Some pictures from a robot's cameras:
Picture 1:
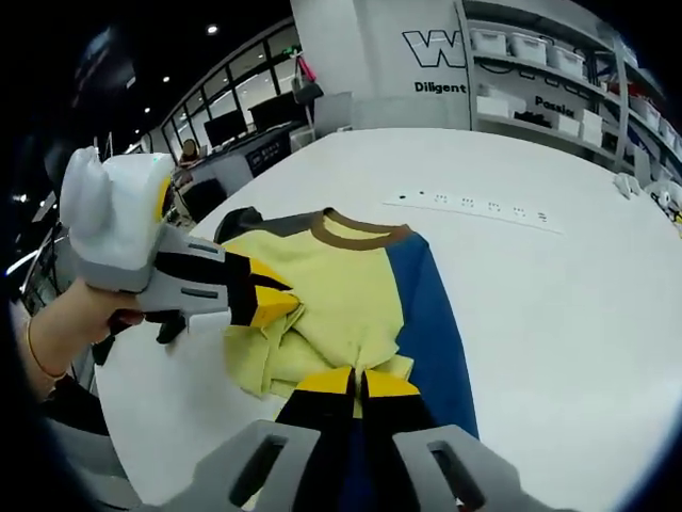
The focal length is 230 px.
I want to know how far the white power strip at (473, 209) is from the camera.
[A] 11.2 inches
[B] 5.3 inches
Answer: A
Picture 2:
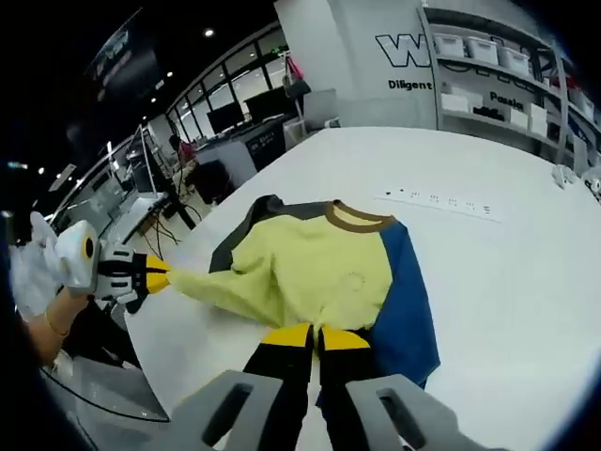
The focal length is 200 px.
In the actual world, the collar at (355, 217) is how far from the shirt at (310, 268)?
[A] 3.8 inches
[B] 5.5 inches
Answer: B
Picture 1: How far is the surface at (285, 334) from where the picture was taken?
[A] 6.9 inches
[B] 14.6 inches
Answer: A
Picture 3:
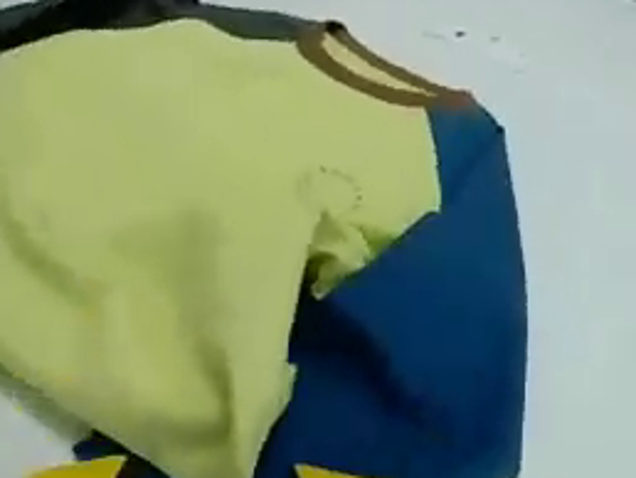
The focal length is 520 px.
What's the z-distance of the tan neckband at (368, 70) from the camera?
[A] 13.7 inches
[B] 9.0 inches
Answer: A
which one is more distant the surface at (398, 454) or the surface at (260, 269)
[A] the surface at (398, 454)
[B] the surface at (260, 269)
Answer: B
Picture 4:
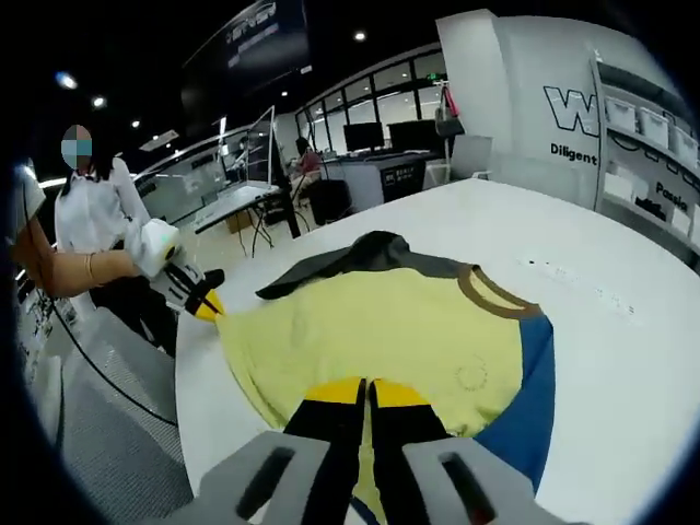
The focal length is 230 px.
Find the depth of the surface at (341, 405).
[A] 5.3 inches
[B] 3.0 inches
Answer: B
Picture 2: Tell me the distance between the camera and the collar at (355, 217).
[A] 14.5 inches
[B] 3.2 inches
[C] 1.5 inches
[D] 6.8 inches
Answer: A
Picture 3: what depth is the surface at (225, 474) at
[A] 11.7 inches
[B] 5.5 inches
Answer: B
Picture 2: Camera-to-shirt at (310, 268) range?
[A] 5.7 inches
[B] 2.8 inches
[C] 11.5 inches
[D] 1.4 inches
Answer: C
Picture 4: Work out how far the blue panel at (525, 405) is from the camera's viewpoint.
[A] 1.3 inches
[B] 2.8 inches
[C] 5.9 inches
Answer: C
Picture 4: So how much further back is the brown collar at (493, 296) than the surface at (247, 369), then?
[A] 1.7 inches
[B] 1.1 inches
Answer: A
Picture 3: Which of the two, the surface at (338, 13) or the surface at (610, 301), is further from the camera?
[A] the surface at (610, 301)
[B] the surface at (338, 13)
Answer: B
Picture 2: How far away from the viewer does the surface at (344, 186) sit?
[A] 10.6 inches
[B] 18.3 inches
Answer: B
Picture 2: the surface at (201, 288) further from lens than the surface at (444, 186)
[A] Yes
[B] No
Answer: B
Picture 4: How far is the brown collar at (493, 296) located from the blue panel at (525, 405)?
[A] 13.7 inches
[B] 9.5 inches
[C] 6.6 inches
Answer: C
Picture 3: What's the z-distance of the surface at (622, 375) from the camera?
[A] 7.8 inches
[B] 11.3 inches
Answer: A
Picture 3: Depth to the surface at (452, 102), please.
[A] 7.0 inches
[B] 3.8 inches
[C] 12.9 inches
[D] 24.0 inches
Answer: C
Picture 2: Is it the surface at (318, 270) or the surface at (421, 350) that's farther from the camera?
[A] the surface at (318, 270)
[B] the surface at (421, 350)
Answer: A
